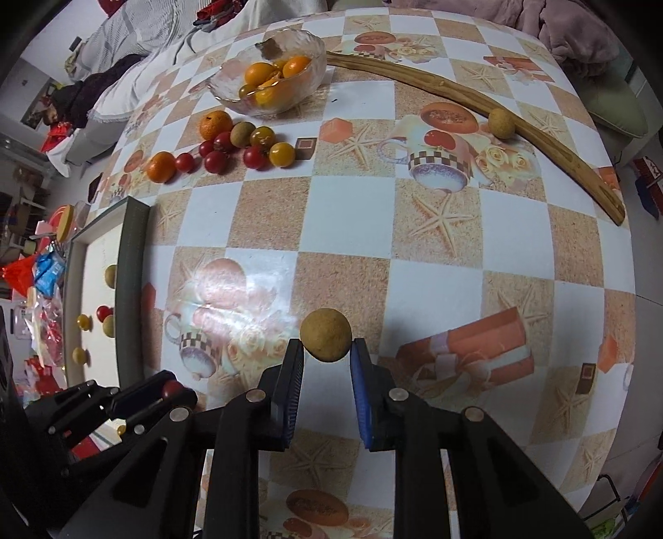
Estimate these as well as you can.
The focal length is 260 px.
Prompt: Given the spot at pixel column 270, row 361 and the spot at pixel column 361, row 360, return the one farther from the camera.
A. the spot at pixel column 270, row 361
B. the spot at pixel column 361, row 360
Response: A

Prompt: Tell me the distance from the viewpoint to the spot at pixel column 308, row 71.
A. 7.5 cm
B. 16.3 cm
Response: B

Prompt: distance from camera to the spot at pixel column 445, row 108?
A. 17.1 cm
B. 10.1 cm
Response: A

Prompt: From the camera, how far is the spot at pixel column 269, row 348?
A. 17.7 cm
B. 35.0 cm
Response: A

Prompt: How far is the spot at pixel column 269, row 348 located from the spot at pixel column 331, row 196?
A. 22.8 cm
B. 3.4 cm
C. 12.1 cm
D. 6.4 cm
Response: C

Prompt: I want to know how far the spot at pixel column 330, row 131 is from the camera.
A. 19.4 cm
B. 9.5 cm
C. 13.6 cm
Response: A

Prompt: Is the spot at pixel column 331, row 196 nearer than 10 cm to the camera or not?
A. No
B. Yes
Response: A

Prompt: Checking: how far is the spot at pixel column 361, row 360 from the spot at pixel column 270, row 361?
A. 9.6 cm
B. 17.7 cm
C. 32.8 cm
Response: A

